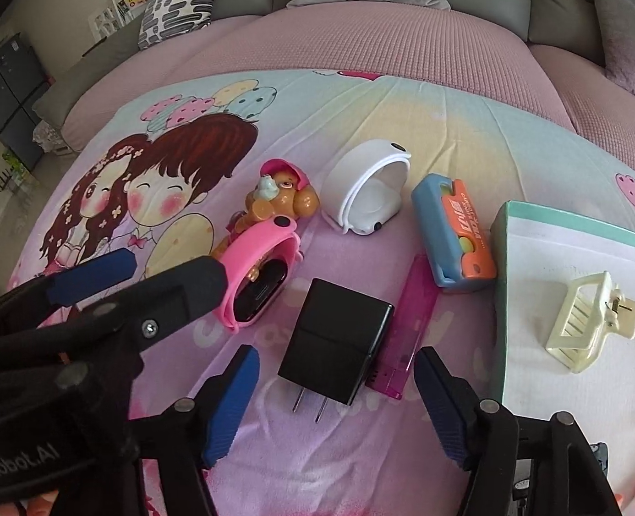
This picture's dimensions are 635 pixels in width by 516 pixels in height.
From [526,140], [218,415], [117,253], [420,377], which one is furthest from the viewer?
[526,140]

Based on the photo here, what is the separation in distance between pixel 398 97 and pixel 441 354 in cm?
22.7

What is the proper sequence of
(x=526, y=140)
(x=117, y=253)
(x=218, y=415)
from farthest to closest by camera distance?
(x=526, y=140) → (x=117, y=253) → (x=218, y=415)

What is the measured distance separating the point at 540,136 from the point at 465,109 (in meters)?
0.08

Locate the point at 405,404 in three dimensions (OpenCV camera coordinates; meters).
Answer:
(0.044, 0.074, 0.124)

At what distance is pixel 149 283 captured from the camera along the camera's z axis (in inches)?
2.86

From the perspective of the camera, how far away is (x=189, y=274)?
0.277 feet

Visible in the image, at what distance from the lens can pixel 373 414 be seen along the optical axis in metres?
0.12

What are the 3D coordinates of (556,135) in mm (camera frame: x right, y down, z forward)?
(237, -130, 187)

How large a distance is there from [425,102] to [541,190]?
0.13 meters

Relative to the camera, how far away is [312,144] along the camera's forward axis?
0.21 meters

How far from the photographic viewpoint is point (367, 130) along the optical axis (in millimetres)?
211

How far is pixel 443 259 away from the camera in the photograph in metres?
0.13

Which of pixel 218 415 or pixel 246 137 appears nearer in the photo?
pixel 218 415

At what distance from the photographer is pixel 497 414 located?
0.209 feet

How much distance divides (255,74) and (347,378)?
36.4 cm

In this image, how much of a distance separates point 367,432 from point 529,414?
9.0 cm

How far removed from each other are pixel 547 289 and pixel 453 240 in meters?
0.07

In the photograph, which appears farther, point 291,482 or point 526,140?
point 526,140

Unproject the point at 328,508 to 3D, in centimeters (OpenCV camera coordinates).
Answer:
(0.3, 12.8, 10.2)

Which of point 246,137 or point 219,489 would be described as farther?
point 246,137

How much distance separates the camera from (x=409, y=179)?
0.18 metres

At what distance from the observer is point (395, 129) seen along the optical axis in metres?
0.21
